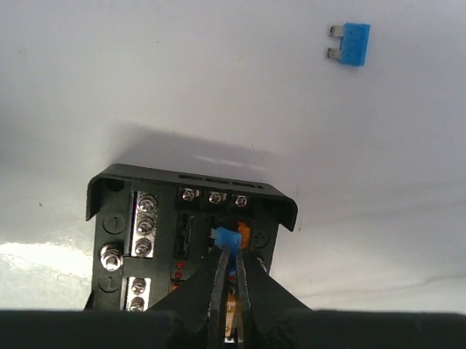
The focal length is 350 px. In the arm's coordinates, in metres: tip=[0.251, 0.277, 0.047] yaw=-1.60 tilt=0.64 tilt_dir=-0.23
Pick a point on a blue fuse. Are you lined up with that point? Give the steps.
Blue fuse: at (353, 34)
Where the gripper would land, going straight down: (217, 229)
Gap right in the picture ~ 0.067 m
Gap up in the picture ~ 0.096 m
Picture right, in the arm's axes = (cos(yaw), sin(yaw)) = (cos(-1.60), sin(-1.60)) = (-0.029, -1.000)
Picture up, in the arm's axes = (-sin(yaw), cos(yaw)) = (1.000, -0.029)
Move = gap right * picture right + gap up * picture up = 0.067 * (-0.029, -1.000) + 0.096 * (1.000, -0.029) = (0.094, -0.070) m
Target = tip + move = (0.251, 0.277) + (0.094, -0.070) = (0.345, 0.207) m
Length of the move = sqrt(0.094**2 + (-0.070)**2) = 0.117 m
Lined up (within 0.02 m)? 0.117 >= 0.02, so no
